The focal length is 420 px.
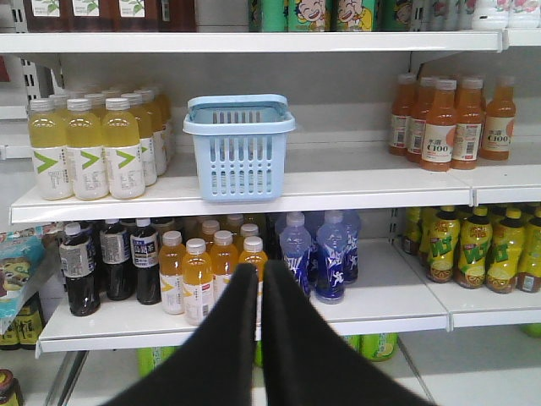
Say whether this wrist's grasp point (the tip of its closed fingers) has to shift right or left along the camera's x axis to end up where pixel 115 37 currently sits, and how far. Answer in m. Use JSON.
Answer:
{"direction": "left", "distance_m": 0.233}

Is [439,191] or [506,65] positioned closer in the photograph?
[439,191]

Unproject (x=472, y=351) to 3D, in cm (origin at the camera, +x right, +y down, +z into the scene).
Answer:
(59.0, 45.8, 116.8)

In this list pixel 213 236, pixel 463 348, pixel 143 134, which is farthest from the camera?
pixel 463 348

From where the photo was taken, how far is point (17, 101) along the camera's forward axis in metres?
1.02

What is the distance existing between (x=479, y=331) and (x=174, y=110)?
1.08 meters

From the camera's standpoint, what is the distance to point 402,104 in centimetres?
102.0

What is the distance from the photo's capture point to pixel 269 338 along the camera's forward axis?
0.09 meters

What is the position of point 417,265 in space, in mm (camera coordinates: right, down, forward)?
(425, 212, 1131)

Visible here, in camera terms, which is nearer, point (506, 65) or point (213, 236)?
point (213, 236)

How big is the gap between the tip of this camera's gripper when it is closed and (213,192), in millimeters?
639

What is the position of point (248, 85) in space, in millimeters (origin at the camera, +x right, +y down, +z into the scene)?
(-30, -263, 1075)

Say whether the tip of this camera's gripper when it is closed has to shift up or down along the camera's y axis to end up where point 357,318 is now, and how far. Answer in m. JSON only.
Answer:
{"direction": "down", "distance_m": 0.261}

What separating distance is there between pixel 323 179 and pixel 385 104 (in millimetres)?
364

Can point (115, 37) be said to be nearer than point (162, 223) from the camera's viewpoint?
Yes

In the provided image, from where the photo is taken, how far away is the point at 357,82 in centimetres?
109.3

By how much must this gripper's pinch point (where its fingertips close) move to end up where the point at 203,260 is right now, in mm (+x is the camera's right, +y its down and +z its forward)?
(-117, 121, 740)

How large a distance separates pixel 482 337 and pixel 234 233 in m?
0.82

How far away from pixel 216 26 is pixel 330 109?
14.14 inches

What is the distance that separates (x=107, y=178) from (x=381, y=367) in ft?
2.82

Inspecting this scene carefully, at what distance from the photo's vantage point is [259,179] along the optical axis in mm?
755

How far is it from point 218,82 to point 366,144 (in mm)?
431

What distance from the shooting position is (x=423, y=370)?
3.631 ft

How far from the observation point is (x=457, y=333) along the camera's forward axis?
48.43 inches

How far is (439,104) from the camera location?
2.947ft

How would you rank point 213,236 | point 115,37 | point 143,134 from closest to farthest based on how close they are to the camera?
1. point 115,37
2. point 143,134
3. point 213,236

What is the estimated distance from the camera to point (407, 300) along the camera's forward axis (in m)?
0.98
